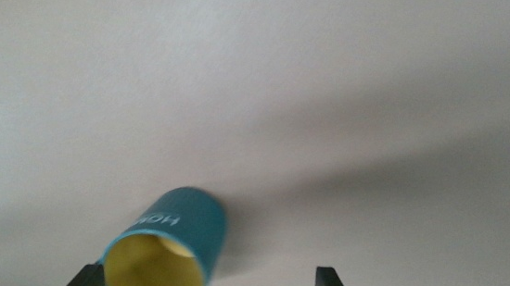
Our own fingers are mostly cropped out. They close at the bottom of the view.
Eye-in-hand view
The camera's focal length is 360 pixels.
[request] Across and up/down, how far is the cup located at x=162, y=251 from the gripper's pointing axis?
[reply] Shift 5.8 centimeters left and 6.0 centimeters down.
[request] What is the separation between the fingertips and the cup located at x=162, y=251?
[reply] The cup located at x=162, y=251 is 18.5 centimeters away.
